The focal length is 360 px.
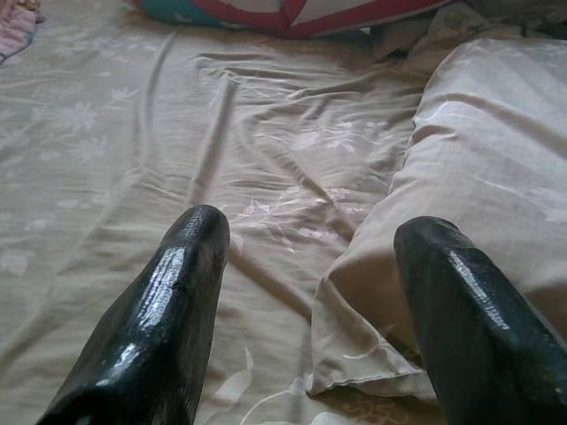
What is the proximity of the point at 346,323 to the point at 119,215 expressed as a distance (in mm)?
298

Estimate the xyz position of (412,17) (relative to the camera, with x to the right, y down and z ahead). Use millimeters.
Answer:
(272, -417, 738)

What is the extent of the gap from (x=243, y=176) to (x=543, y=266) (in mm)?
356

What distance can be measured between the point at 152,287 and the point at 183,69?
30.16 inches

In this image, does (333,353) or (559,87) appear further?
(559,87)

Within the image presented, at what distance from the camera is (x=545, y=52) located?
21.99 inches

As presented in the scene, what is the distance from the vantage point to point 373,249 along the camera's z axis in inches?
12.19

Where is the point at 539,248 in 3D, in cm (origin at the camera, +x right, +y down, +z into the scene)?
(20.2, 2.6, 27.5)

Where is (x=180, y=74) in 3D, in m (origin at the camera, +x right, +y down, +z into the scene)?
(-0.210, -0.286, 0.721)

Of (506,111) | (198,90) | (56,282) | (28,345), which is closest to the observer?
(28,345)

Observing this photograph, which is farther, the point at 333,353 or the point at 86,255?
the point at 86,255

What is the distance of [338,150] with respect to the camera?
0.549m

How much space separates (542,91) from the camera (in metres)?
0.468

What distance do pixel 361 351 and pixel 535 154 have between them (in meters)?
0.273

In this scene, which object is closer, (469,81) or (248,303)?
(248,303)

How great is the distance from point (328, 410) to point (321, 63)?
0.697 m

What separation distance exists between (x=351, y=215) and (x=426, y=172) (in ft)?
0.343

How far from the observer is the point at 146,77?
0.709 meters

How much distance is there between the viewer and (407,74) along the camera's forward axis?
738mm

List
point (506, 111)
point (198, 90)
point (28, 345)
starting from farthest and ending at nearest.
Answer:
point (198, 90) > point (506, 111) > point (28, 345)

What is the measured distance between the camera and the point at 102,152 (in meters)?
0.529

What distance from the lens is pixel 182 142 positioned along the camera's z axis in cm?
55.4

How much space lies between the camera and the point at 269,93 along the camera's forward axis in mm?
680
